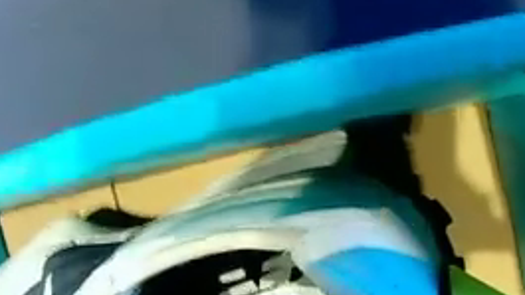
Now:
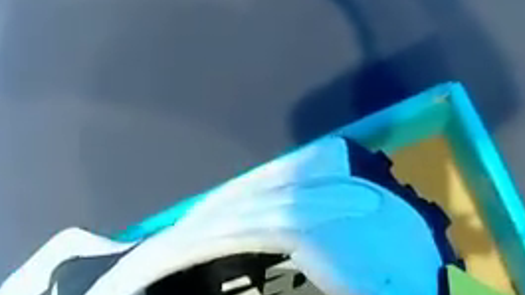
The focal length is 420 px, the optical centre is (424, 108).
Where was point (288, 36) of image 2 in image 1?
out of view
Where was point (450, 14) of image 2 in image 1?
out of view
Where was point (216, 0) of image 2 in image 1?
out of view
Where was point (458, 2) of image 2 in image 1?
out of view
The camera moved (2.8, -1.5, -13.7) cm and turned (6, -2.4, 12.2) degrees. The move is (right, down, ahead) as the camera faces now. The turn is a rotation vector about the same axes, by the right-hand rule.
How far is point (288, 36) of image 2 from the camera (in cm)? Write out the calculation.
Match in image 1: out of view, so can't triangulate
Depth ≈ 35.2 cm
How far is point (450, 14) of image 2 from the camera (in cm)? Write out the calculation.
Match in image 1: out of view, so can't triangulate
Depth ≈ 35.4 cm
